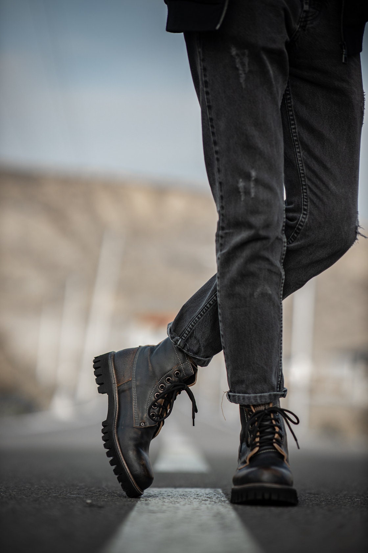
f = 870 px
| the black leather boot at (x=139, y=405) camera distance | 5.8ft |
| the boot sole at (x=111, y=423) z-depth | 5.7ft |
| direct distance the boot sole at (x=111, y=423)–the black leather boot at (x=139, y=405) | 0.2ft |
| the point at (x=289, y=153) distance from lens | 5.7ft |
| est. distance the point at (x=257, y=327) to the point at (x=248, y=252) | 0.5ft |
